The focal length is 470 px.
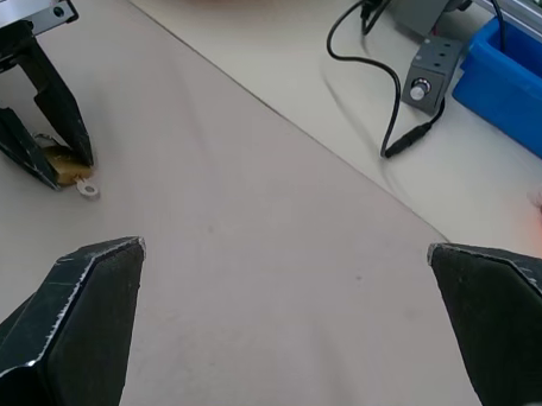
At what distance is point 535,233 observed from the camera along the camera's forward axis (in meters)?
0.381

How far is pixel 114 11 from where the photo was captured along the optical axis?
1.261 feet

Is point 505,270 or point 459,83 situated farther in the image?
point 459,83

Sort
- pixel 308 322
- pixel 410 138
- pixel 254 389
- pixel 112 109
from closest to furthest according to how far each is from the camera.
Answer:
pixel 254 389, pixel 308 322, pixel 112 109, pixel 410 138

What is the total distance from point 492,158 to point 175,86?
28.5cm

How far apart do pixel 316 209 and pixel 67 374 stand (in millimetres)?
273

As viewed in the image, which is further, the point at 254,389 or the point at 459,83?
the point at 459,83

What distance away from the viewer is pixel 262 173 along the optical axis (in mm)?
330

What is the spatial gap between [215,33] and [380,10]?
7.81 inches

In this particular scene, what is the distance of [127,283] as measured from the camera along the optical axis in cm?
9.1

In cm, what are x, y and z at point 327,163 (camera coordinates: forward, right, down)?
(35.7, 4.3, -3.0)

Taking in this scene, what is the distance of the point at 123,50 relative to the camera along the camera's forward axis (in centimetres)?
36.1

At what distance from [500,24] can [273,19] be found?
0.212m

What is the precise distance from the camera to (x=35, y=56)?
25.9 centimetres

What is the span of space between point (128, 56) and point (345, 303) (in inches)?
9.61

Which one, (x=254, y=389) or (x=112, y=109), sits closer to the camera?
(x=254, y=389)

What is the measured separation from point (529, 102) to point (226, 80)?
268 mm

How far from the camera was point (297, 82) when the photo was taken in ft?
1.323

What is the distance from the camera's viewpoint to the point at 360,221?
33.2 cm

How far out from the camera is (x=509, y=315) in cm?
7.4

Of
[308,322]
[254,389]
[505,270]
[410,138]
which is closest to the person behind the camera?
[505,270]

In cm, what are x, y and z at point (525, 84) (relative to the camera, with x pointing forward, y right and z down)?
(41.4, 22.2, -10.3)

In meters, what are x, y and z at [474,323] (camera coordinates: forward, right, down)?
(0.085, 0.037, 0.022)
